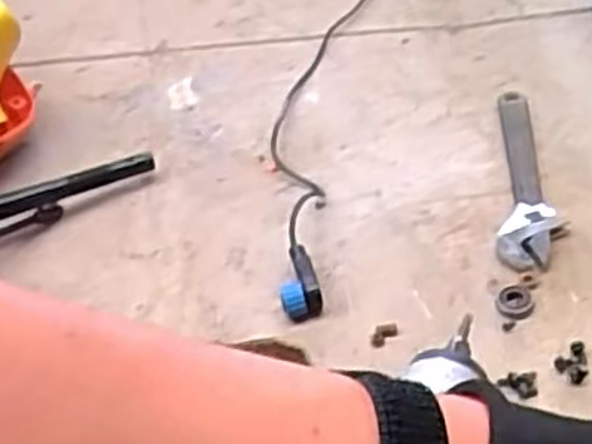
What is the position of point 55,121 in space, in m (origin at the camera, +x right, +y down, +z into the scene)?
(-0.312, -0.134, 1.218)

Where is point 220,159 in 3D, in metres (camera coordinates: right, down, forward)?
(-0.088, -0.075, 1.085)

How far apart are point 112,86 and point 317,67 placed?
0.286 m

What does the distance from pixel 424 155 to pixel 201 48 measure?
16.57 inches

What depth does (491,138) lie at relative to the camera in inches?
40.98

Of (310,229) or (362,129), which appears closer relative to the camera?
(310,229)

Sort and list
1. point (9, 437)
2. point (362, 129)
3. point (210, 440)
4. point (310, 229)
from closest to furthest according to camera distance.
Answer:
point (9, 437) → point (210, 440) → point (310, 229) → point (362, 129)

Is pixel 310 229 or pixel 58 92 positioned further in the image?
pixel 58 92

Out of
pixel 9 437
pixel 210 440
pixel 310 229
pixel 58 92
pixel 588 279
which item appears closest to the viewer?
pixel 9 437

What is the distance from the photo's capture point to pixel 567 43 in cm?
118.0

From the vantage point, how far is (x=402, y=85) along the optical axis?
115.3 cm

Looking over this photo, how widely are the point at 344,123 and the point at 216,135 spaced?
159mm

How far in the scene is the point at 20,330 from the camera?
216 mm

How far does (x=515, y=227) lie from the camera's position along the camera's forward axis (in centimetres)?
91.6

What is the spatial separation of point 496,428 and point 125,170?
0.860 m

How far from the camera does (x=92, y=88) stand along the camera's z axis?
4.193 feet

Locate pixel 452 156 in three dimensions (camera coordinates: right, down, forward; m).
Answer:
(0.179, -0.074, 1.030)

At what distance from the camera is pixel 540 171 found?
0.987 m

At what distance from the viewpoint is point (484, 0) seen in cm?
131.1

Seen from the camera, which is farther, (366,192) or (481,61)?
(481,61)

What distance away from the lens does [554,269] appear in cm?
87.6

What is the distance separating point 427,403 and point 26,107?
3.223 feet

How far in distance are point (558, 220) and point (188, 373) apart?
74.0 centimetres
